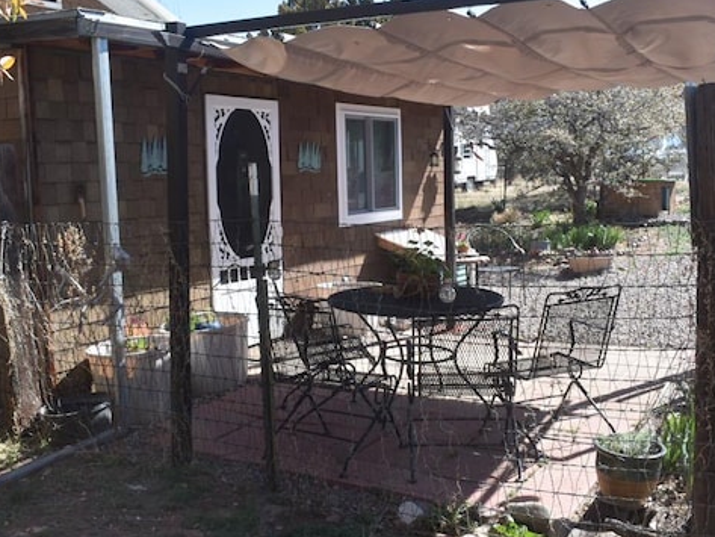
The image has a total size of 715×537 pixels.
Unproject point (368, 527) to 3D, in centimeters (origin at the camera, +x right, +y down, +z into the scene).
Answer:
(5, 119, 361)

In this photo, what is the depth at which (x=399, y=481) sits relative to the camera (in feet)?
13.3

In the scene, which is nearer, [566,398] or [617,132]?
[566,398]

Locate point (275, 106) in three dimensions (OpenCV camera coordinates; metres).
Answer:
(-0.75, -1.49, 7.16)

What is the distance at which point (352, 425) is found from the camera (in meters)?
5.02

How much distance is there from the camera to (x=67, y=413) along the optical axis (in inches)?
191

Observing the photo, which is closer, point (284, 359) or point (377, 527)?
point (377, 527)

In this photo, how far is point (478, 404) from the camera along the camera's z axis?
5.27m

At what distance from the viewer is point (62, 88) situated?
5363 mm

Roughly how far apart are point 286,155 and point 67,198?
2.43 meters

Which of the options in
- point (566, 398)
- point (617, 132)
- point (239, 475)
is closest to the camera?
point (239, 475)

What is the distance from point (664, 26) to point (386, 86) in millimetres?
2657

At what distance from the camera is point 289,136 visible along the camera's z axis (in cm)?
737

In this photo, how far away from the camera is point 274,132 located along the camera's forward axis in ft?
23.5

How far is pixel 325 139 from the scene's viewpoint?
7.89 m

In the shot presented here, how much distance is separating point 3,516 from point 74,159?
2.55 meters

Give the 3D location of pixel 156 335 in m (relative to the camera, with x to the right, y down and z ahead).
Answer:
(-1.40, 0.46, 5.42)

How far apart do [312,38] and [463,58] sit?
1052 mm

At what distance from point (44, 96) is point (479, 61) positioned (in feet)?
9.65

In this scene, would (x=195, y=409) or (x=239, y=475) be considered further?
(x=195, y=409)

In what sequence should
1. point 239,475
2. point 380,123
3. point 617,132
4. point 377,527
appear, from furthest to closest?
point 617,132 > point 380,123 > point 239,475 > point 377,527

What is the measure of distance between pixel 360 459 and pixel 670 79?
372cm

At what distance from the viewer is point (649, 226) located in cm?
1633
